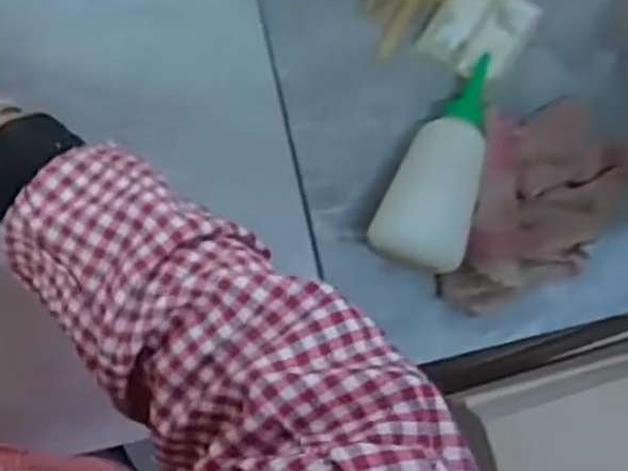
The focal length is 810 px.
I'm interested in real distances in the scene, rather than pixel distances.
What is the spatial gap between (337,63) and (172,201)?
28.0cm

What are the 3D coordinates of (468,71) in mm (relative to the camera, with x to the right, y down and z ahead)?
(110, -120, 610)

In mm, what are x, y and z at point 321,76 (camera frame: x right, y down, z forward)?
(4, -116, 596)

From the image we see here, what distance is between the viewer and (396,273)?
0.609 metres

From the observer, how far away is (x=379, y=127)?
60.8 cm

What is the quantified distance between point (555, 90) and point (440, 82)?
8.7cm

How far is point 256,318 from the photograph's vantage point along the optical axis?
0.325 metres

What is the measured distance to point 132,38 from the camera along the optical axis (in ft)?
1.889

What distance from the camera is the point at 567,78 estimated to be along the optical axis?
2.085ft

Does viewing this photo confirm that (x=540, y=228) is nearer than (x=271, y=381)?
No

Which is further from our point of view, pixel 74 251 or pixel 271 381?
pixel 74 251

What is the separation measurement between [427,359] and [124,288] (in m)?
0.314

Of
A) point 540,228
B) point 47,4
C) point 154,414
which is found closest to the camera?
point 154,414

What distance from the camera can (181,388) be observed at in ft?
1.069

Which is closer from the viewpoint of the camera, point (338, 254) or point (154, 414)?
point (154, 414)

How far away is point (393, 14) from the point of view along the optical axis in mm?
609

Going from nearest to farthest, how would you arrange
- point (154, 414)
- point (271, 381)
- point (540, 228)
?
point (271, 381), point (154, 414), point (540, 228)

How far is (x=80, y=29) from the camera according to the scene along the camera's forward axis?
56.6cm

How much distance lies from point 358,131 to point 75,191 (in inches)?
11.44

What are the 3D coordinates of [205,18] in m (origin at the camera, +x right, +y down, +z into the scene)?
(-0.080, -0.158, 0.586)

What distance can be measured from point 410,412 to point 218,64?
363 mm

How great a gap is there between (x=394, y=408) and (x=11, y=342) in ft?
1.212

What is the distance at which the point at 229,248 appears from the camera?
35.1cm
